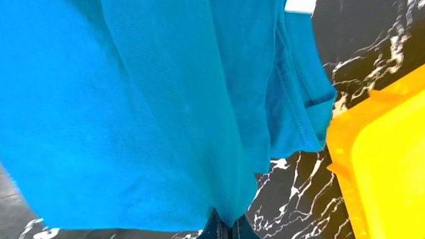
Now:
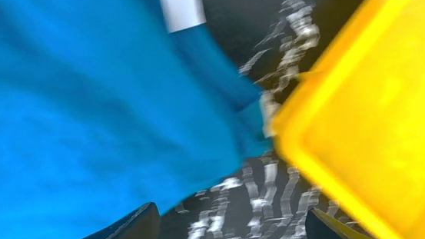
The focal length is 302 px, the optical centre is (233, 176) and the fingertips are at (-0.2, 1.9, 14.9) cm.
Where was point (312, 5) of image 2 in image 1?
[408, 36]
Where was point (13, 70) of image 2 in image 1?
out of view
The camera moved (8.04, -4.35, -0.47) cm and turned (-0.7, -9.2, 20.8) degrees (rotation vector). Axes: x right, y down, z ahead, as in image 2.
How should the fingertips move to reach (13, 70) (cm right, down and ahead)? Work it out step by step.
Match in image 1: out of view, so can't triangulate
Estimated depth ≈ 16.5 cm
Right of the camera ≈ -12.2 cm
Down from the camera ≈ -5.9 cm
From the fingertips = (right, down, depth) − fingertips = (-12.2, -5.9, 16.5) − (-0.2, 1.9, 14.9) = (-12.0, -7.8, 1.6) cm
If I closed now, would that point be between the fingertips? no
